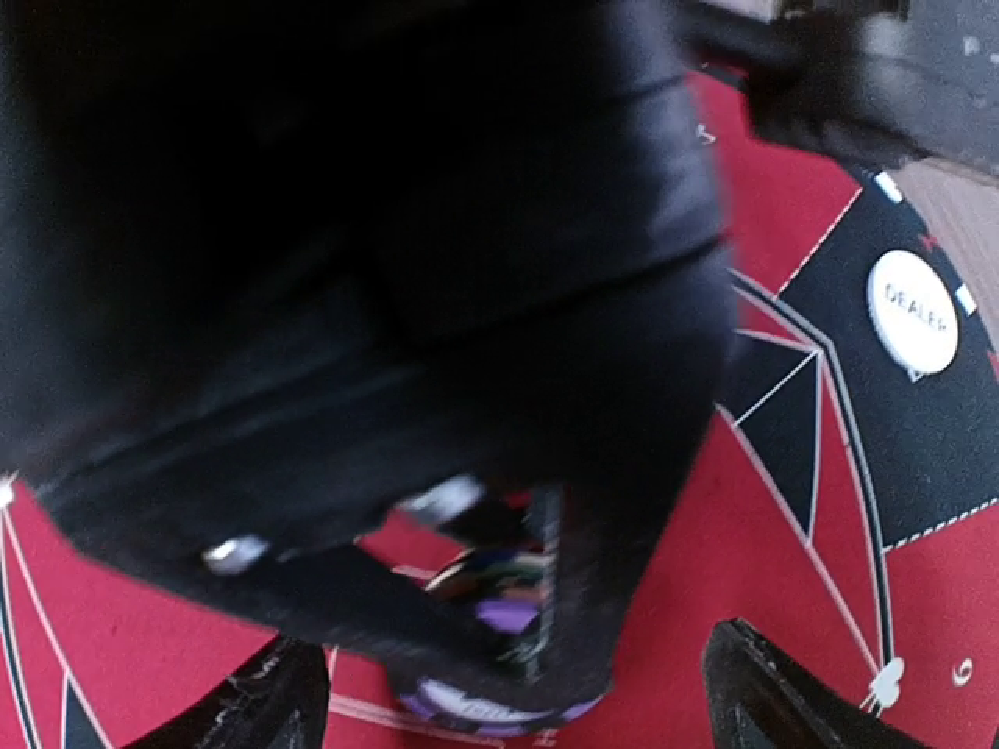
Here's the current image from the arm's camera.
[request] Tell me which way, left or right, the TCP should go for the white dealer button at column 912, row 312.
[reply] right
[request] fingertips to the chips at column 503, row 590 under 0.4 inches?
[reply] no
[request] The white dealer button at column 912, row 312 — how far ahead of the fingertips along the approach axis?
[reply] roughly 8.6 centimeters
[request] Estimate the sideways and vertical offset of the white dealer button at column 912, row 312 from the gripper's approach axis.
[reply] right by 14.6 centimeters, then up by 4.5 centimeters
